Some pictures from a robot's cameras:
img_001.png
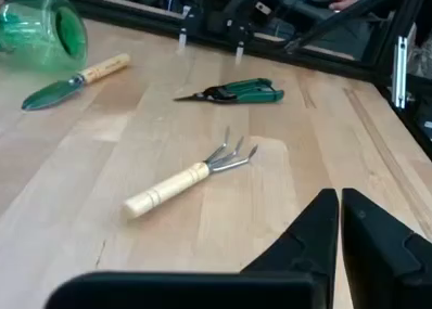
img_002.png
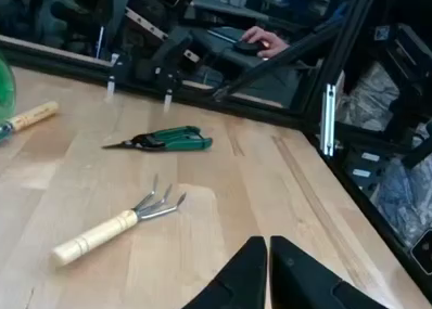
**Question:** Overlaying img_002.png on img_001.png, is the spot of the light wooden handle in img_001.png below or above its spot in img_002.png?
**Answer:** above

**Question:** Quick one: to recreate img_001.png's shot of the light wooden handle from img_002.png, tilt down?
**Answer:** yes

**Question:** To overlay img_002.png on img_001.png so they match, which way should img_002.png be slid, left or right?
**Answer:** right

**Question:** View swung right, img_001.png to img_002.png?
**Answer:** yes

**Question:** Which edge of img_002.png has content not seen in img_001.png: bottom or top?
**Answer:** top

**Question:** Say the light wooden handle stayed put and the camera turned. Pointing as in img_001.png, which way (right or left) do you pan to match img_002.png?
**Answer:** right

